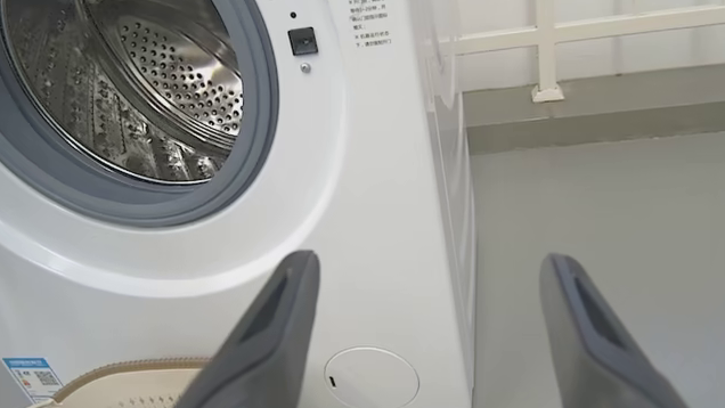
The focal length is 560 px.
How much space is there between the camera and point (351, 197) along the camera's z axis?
0.505 meters

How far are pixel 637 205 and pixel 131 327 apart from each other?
80.0 centimetres

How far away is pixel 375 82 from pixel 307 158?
4.14 inches

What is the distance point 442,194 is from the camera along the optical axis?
1.655 feet

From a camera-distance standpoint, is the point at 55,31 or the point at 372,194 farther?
the point at 55,31

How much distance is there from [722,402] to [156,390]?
0.619 metres

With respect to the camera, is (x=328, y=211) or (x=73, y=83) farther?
(x=73, y=83)

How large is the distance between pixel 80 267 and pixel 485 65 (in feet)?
3.124

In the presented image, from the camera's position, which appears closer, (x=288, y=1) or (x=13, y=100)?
(x=288, y=1)

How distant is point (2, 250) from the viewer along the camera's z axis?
0.619 m

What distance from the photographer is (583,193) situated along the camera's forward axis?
102.4 cm

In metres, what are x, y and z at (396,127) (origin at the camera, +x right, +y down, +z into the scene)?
(0.026, -0.063, 0.461)

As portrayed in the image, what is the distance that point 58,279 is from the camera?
62.7 cm

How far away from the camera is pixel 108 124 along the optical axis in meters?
0.667

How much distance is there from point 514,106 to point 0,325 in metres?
1.001

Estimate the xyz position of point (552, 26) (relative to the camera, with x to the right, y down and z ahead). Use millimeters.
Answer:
(396, -373, 1156)

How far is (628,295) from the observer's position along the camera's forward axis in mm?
763

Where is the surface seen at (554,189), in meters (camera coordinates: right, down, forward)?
(0.358, -0.027, 1.048)

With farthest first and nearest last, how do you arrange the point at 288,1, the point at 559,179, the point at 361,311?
the point at 559,179 > the point at 361,311 > the point at 288,1

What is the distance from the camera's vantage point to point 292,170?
522mm

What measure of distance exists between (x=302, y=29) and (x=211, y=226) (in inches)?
9.00

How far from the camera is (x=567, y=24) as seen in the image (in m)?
1.163

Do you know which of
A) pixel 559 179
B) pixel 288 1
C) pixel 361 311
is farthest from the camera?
pixel 559 179
